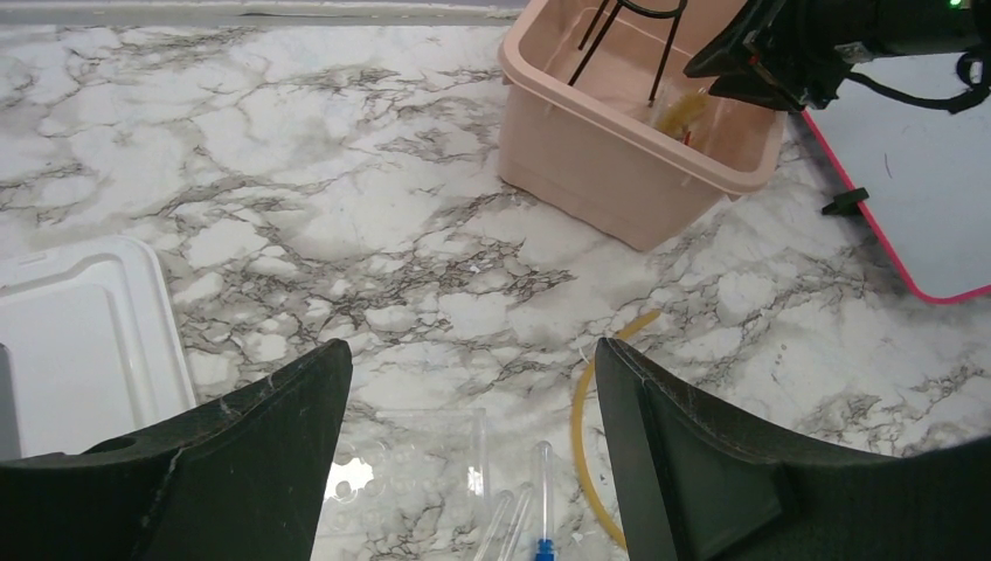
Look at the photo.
If the camera turned toward the white lid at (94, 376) and badly overshot, from which edge of the view would the white lid leave, left or right? Return JSON.
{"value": "right"}
To look directly at the white lid, should a person sharing the camera's viewpoint turn right or left? Return JSON.
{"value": "left"}
